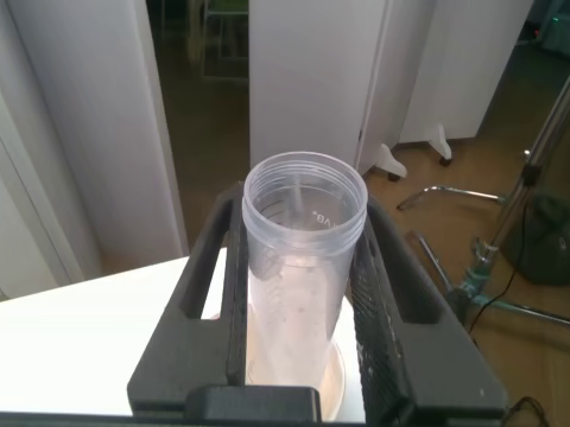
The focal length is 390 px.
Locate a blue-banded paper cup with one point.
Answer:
[333, 380]

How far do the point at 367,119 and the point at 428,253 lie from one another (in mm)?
490

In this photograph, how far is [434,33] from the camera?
4.805 ft

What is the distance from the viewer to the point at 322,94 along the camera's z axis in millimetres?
1268

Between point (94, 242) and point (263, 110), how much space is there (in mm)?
687

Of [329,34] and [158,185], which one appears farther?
[329,34]

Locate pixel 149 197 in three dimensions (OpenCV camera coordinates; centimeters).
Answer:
(-35.4, -4.2, 98.7)

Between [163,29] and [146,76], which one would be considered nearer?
[146,76]

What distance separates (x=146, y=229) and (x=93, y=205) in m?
0.185

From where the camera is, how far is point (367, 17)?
3.701ft

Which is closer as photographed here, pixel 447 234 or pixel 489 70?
pixel 447 234

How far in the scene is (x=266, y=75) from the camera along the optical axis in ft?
3.932

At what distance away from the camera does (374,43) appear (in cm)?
117.5

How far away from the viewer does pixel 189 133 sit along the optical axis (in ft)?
6.213

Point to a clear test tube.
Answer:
(303, 297)

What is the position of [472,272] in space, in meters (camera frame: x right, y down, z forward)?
(0.434, 0.137, 0.915)

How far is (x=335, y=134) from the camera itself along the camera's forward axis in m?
1.369

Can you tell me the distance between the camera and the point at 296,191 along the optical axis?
0.131 m

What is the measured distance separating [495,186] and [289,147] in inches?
35.07
